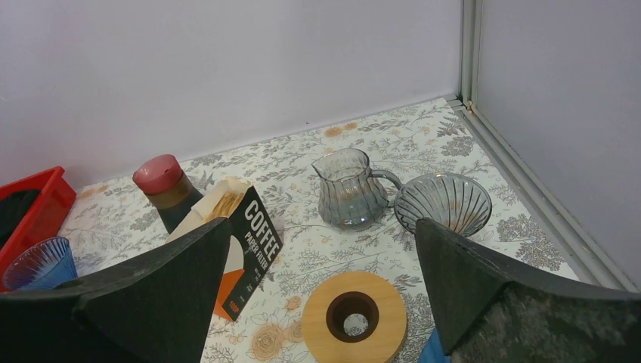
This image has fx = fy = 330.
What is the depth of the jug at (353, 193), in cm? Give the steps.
Physical span ≈ 12.9 cm
Edge pixels: (312, 163), (381, 214)
Span in pixels = √((381 − 312)² + (214 − 163)²) = 86 px
Distance = focal length × physical span ÷ span in pixels = 330 × 12.9 ÷ 86 = 49.5 cm
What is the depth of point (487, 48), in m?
0.61
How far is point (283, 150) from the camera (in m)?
0.71
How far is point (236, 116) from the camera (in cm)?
74.0
